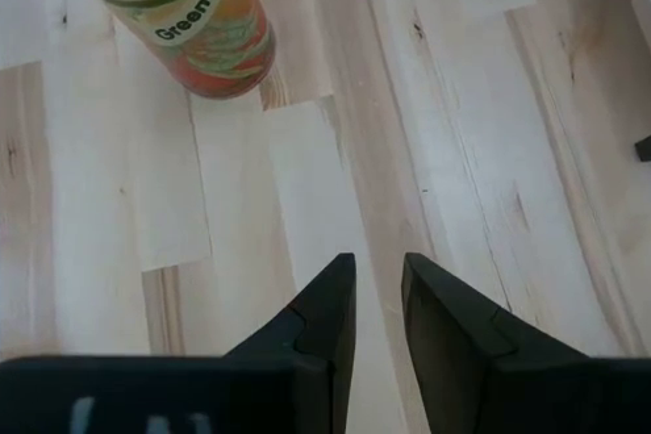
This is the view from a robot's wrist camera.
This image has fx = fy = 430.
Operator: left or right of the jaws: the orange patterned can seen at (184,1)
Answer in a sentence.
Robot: Relative to the end effector, the orange patterned can seen at (184,1) falls on the left.
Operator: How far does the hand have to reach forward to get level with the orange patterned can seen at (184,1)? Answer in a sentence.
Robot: The along-axis distance from the fingertips to the orange patterned can seen at (184,1) works out to 99 millimetres.
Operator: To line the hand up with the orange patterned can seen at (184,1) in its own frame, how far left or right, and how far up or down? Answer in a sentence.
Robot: In the tool frame, pointing the fingers straight at the orange patterned can seen at (184,1) calls for a shift of 76 millimetres left and 71 millimetres up.
